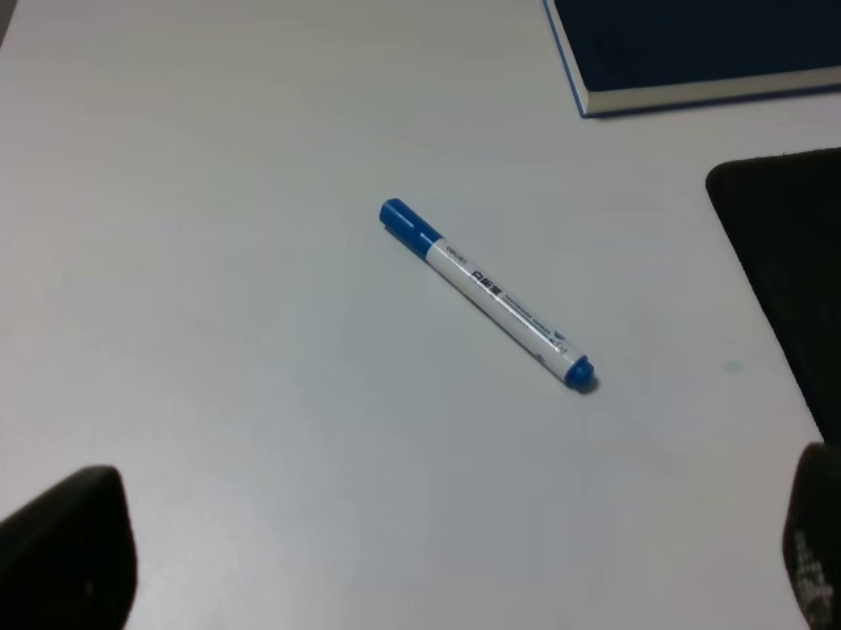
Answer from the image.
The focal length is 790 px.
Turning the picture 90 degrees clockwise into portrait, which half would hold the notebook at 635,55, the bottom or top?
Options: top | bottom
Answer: bottom
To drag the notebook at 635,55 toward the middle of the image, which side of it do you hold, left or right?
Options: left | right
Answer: left
